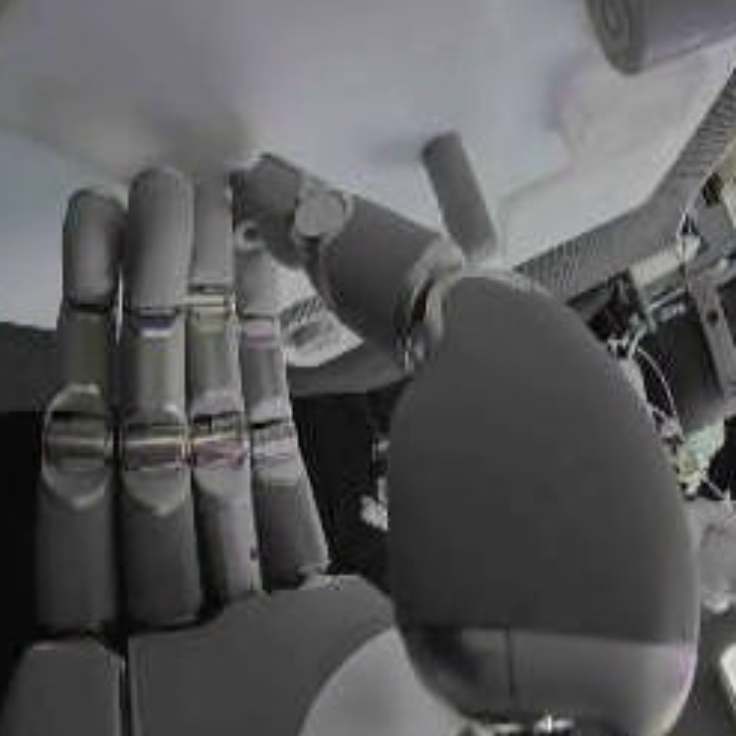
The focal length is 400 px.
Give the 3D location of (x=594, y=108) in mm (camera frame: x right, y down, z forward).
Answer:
(98, -86, 142)

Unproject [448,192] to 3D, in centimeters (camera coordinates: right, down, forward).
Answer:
(2.8, -4.8, 13.2)

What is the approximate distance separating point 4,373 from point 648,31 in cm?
34.0

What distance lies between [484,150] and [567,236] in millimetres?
216

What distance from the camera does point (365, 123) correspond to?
0.438ft

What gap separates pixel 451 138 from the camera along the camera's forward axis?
13.4cm

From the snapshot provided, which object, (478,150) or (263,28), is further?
(478,150)

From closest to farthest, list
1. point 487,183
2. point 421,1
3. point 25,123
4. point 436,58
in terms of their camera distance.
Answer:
point 25,123, point 421,1, point 436,58, point 487,183

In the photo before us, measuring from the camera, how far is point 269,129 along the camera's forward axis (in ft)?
0.39

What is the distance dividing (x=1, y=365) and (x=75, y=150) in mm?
174

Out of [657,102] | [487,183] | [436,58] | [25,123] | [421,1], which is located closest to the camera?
[25,123]

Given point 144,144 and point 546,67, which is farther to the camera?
point 546,67

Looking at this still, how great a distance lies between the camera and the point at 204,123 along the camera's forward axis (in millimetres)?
105

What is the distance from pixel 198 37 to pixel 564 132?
170 millimetres

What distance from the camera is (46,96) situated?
0.232 feet

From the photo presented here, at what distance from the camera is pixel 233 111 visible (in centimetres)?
10.6

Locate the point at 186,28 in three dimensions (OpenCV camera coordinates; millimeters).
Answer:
(-43, -66, 77)

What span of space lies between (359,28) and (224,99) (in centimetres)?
4.2

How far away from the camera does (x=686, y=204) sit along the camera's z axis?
1.362 feet

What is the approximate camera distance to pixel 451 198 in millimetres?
132

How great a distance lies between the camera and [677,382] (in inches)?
43.56

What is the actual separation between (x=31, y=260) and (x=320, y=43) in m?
0.12
